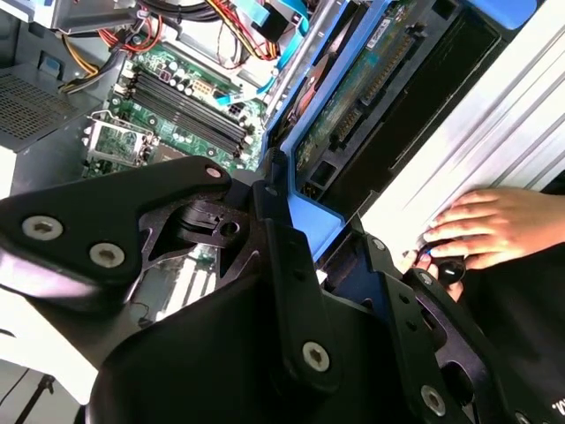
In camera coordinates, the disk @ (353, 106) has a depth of 12.2 cm.
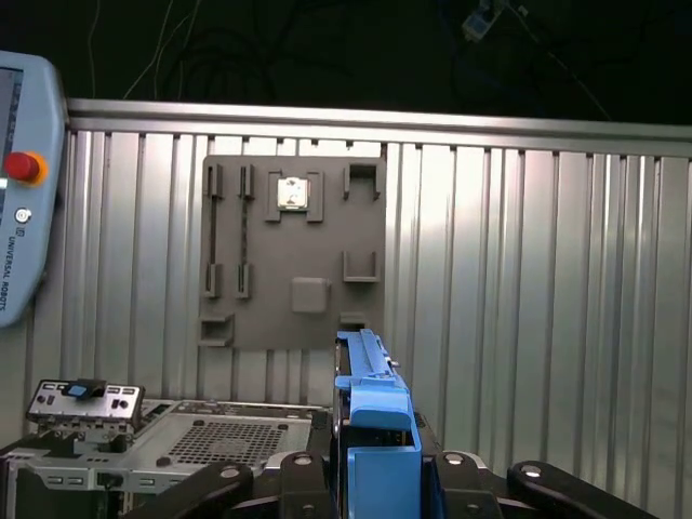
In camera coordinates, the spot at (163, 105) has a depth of 49.1 cm.
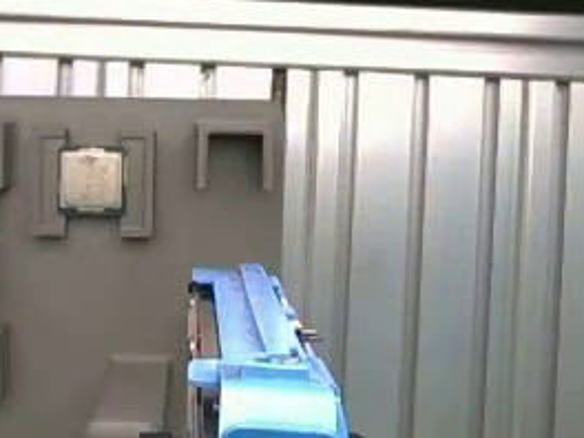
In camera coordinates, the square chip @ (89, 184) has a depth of 46.1 cm.
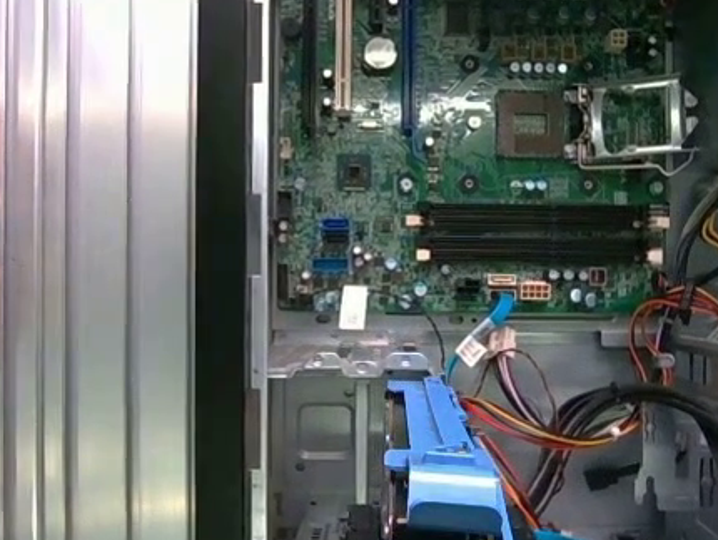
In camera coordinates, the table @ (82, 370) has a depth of 43.6 cm.
